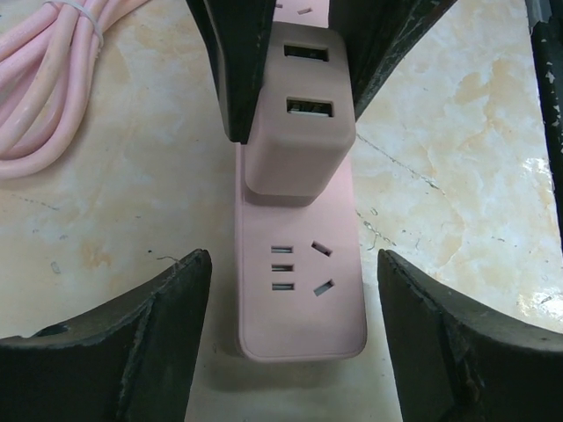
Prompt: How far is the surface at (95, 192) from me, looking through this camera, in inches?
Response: approx. 6.6in

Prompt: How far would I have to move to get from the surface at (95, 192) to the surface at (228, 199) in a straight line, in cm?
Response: approx. 5.8cm

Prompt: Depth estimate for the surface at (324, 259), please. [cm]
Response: approx. 13.0cm

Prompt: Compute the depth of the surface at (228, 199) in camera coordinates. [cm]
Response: approx. 17.3cm

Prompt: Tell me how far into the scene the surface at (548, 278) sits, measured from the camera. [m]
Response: approx. 0.170m

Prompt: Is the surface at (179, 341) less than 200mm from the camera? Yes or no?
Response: yes

